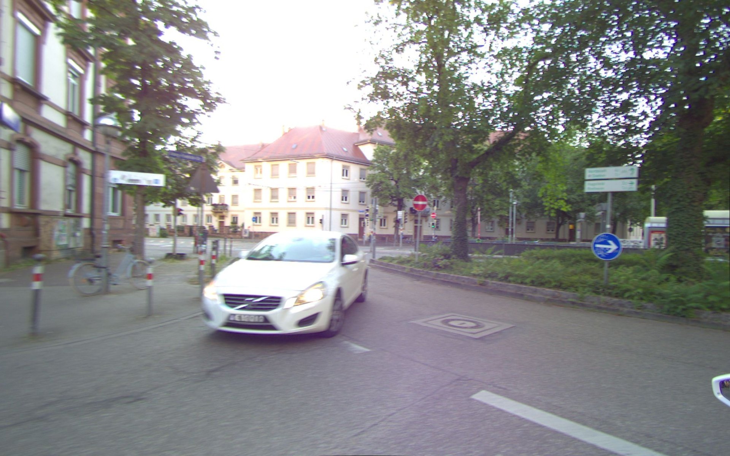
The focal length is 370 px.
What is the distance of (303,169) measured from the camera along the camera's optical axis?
4685 centimetres

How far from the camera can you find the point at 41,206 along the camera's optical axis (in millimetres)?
13000

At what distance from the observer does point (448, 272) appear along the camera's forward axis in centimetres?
1170

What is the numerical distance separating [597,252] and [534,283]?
1556mm

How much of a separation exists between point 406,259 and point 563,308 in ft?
23.4

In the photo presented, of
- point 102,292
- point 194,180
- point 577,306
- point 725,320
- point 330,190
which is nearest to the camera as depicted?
point 725,320

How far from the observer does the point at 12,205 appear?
37.1ft

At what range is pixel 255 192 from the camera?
164 feet

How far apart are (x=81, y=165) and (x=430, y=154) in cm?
1510

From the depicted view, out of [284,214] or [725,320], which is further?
[284,214]

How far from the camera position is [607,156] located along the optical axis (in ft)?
33.5

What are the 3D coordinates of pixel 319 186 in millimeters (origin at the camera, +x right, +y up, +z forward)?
(-5940, 5191, 46065)

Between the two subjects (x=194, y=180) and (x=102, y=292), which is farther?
(x=194, y=180)

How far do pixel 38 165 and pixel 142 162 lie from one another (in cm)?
618

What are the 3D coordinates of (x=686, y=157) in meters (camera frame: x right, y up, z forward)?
(7.51, 1.67, 8.83)

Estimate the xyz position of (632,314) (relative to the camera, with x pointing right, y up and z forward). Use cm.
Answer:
(543, -166, 768)

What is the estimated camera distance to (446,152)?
13194 mm

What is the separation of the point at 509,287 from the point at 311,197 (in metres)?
38.6

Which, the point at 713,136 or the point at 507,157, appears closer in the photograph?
the point at 713,136

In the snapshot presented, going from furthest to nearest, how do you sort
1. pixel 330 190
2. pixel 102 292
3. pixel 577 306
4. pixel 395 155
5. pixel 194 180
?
pixel 330 190
pixel 395 155
pixel 194 180
pixel 577 306
pixel 102 292

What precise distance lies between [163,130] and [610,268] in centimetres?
1146

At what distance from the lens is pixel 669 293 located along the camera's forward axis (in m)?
7.20

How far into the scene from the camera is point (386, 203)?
52999 mm
